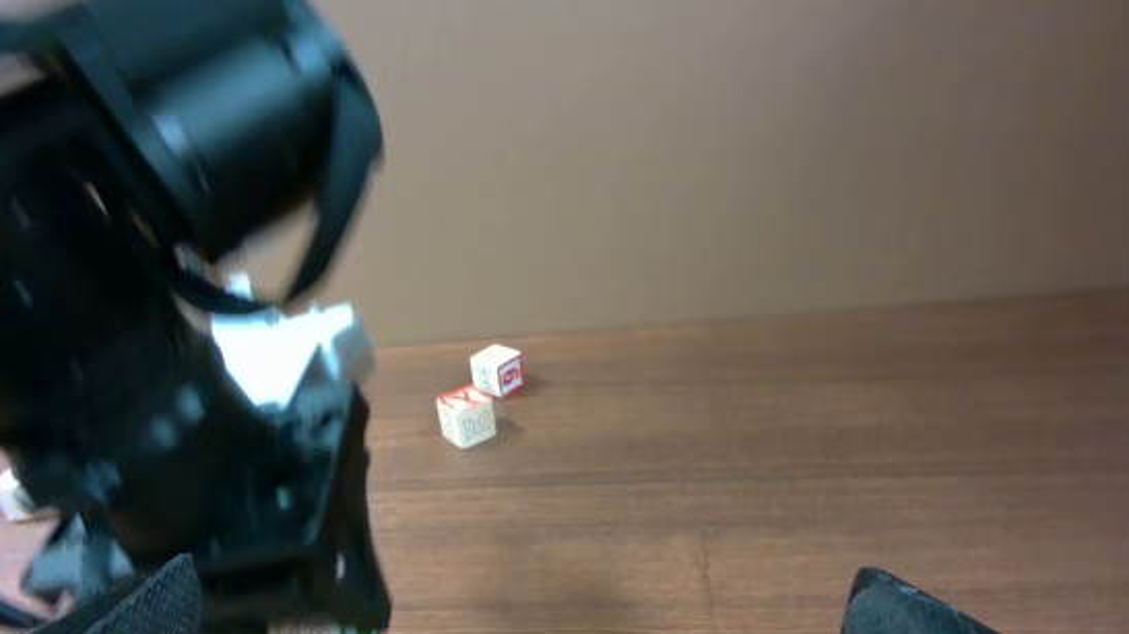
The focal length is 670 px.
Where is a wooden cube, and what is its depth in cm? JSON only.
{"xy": [498, 362], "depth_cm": 52.2}
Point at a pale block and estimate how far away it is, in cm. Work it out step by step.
Location: (467, 414)
Edge pixels: (461, 389), (473, 445)
Span in pixels = √((473 − 461)² + (445 − 389)²) = 57 px
Real span ≈ 4.1 cm
Depth = focal length × real span ÷ span in pixels = 670 × 4.1 ÷ 57 = 48.2 cm
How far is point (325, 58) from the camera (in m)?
0.17
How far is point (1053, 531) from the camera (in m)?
0.34
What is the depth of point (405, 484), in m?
0.44
